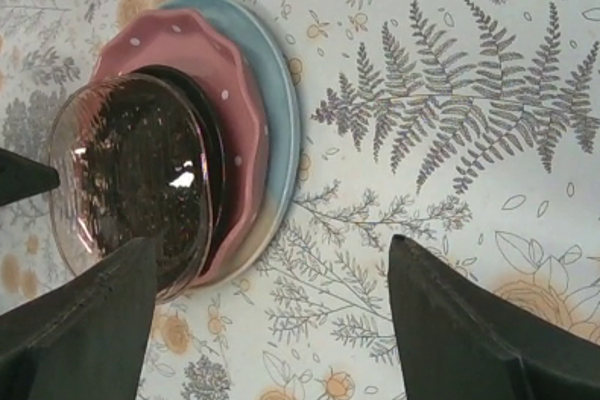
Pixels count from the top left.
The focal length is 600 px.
Depth-wise, along the approach, the light-blue plate near column 227, row 15 lies in front of the fingers by 25 centimetres.
The side of the gripper that the pink dotted plate near column 176, row 38 is on is the left.
Relative to the end effector, the light-blue plate near column 227, row 15 falls on the left.
To be level with the pink dotted plate near column 176, row 38, the gripper must still advance 26 centimetres.
